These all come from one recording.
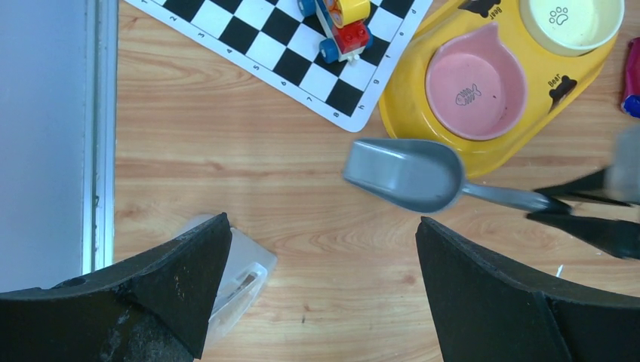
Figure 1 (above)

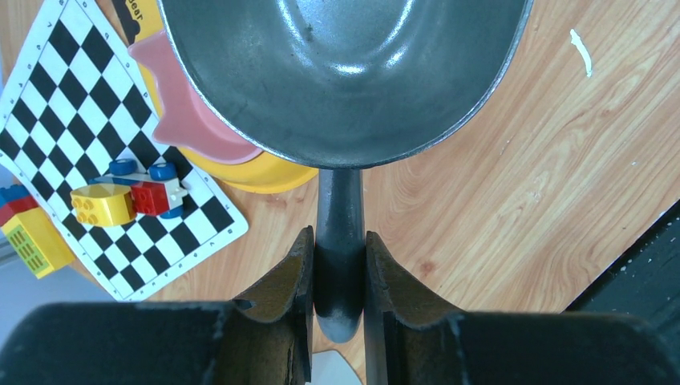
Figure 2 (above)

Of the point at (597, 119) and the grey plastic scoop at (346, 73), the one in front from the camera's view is the grey plastic scoop at (346, 73).
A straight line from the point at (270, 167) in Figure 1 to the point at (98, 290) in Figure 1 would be 33 cm long.
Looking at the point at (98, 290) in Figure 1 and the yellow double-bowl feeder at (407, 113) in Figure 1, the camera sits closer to the point at (98, 290) in Figure 1.
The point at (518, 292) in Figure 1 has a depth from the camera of 7 cm.
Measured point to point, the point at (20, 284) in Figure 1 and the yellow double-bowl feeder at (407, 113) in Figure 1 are 43 cm apart.
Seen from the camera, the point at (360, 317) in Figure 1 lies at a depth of 39 cm.
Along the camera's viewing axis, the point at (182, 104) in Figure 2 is 33 cm out.
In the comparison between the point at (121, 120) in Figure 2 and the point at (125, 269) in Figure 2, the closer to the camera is the point at (121, 120) in Figure 2.
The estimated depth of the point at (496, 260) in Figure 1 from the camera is 9 cm.
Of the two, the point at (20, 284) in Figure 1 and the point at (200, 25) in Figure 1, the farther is the point at (200, 25) in Figure 1.
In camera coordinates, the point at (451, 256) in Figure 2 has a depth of 32 cm.
